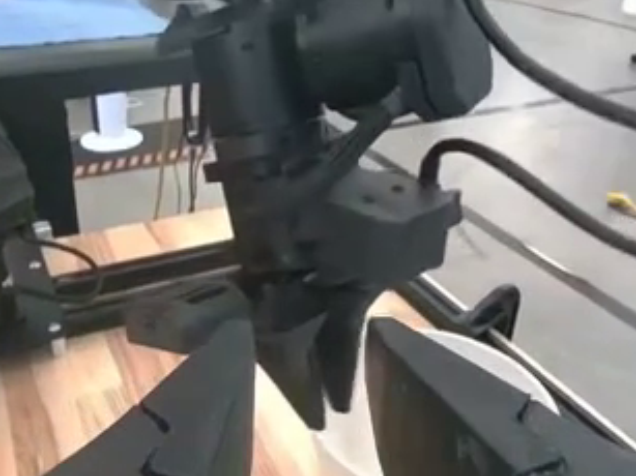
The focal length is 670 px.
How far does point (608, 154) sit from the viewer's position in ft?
11.194

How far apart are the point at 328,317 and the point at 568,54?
15.952ft

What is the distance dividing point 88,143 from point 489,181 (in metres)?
1.867

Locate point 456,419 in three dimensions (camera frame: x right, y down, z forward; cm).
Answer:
(1.5, 1.9, 7.4)

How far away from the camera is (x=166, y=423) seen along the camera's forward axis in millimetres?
68

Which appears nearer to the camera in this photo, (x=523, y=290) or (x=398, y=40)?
(x=398, y=40)

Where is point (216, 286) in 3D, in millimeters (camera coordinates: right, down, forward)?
(-46, 22, 298)

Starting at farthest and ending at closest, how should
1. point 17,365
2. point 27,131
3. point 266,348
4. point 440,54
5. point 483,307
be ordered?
point 27,131
point 483,307
point 17,365
point 266,348
point 440,54

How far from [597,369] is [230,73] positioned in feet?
6.350

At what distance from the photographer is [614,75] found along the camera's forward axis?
4322 mm

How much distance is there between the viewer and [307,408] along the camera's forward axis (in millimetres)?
347

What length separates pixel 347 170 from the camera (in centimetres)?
30.8

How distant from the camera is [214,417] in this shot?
0.070 metres

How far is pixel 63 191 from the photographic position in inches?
33.17

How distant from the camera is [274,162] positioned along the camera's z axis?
30.4 cm

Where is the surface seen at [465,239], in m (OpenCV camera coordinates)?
(0.548, 0.003, 2.630)

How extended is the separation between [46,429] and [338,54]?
34.8cm

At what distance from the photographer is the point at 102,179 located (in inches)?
113.87

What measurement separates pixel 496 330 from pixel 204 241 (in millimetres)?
294

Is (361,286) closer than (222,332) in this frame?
No

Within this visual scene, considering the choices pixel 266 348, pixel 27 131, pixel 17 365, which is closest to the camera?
pixel 266 348

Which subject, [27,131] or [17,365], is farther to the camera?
[27,131]

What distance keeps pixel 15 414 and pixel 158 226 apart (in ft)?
0.924
